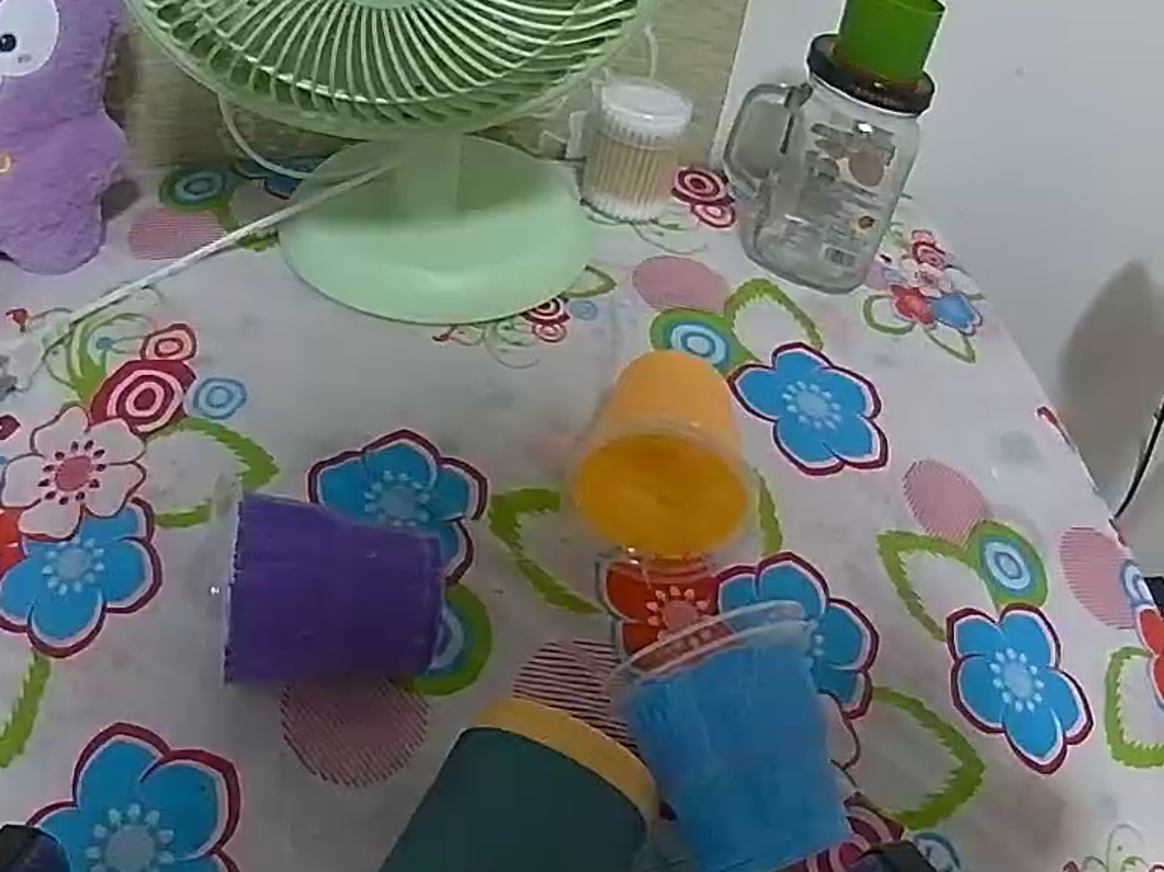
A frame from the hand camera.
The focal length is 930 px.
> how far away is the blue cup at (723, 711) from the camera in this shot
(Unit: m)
0.290 metres
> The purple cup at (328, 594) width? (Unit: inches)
2.8 inches
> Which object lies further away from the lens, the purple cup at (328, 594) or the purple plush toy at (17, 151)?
The purple plush toy
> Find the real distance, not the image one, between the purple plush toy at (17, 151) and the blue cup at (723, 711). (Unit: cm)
43.8 centimetres
